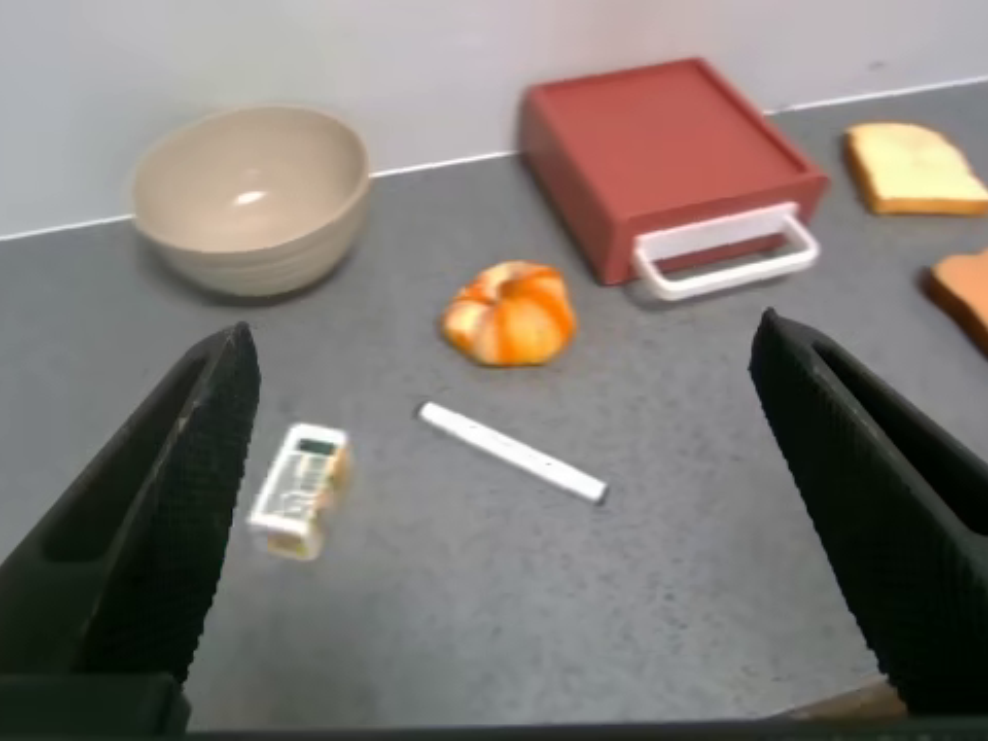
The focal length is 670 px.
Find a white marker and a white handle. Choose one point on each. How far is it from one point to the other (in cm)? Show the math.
White marker: at (453, 422), depth ~ 48.7 cm
White handle: at (659, 245), depth ~ 55.2 cm
Offset in the image plane ~ 22.2 cm
Depth offset = 55.2 - 48.7 = 6.5 cm
Straight-line distance = sqrt(offset in the image plane**2 + depth offset**2) = sqrt(22.2**2 + 6.5**2) = 23.1 cm
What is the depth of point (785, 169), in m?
0.566
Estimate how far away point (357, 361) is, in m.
0.540
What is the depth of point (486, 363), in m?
0.523
